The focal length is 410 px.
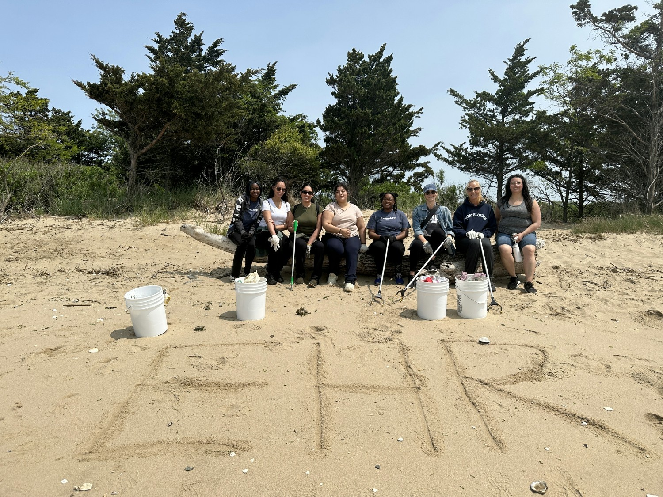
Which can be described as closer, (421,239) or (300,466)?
(300,466)

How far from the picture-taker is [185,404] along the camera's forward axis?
282cm

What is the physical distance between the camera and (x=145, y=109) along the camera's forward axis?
35.6 ft

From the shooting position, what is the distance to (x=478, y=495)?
203cm

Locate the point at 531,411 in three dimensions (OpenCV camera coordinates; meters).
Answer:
(1.33, 1.08, 2.71)

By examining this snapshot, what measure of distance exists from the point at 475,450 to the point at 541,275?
4.34 meters

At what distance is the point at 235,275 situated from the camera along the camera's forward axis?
6.04m

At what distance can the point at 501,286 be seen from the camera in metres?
5.64

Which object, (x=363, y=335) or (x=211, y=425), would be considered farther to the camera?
(x=363, y=335)

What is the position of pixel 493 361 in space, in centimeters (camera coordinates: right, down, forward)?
(135, 95, 341)

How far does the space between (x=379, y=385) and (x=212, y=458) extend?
129cm

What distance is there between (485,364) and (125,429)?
2686 mm

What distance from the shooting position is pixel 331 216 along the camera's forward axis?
5871 mm

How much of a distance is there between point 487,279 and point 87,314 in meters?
4.41

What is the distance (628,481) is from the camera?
2104 mm

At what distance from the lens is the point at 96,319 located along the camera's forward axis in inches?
174

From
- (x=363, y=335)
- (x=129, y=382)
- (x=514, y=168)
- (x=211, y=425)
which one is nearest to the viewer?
(x=211, y=425)

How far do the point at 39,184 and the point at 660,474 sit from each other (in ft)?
42.8

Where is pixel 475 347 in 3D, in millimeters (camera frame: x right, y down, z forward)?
(1303, 893, 3688)

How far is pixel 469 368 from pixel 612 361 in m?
1.24

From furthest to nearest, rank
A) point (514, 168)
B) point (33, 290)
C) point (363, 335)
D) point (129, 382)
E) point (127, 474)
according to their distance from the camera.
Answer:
1. point (514, 168)
2. point (33, 290)
3. point (363, 335)
4. point (129, 382)
5. point (127, 474)

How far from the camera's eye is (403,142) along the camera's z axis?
1853 centimetres

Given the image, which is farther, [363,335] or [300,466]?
[363,335]
